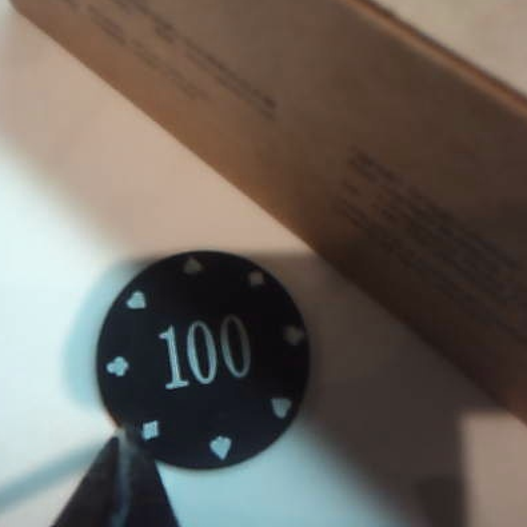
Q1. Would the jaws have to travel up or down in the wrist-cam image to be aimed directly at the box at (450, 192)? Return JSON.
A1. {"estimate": "up"}

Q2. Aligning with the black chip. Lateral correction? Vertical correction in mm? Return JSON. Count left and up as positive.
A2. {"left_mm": -12, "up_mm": 3}

